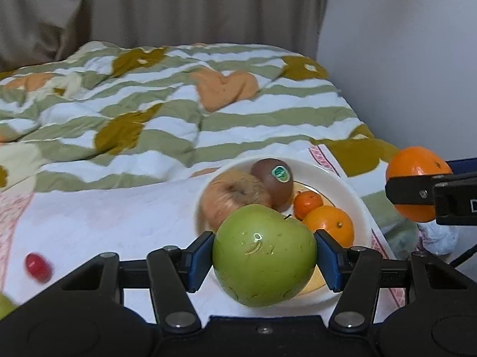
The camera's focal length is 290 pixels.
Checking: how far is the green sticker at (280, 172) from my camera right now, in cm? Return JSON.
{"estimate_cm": 33.4}
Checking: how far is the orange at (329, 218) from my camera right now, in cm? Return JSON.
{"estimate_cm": 28.5}
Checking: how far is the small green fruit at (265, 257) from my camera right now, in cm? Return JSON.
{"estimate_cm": 11.8}
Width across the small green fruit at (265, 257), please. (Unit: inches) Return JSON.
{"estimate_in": 1.9}
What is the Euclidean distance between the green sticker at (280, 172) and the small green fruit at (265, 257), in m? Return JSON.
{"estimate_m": 0.220}
